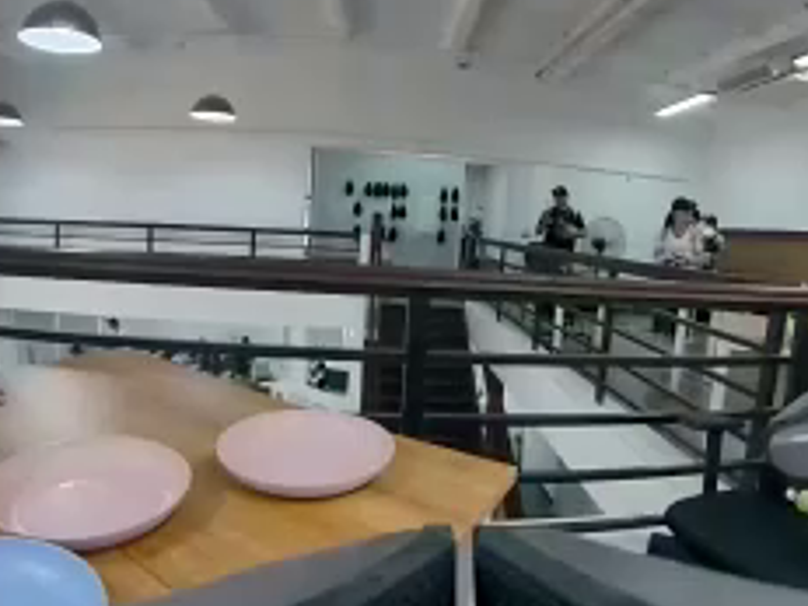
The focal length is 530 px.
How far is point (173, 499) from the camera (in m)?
0.530
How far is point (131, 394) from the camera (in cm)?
87.6
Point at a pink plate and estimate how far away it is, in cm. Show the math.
Position in the image: (278, 450)
Edges: (218, 453), (393, 453)
Apparent size = 393 - 218 = 175 px
Real size ~ 23.8 cm
Distance from the camera = focal length * real size / apparent size = 530 * 23.8 / 175 = 72.1 cm
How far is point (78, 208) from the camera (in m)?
5.513
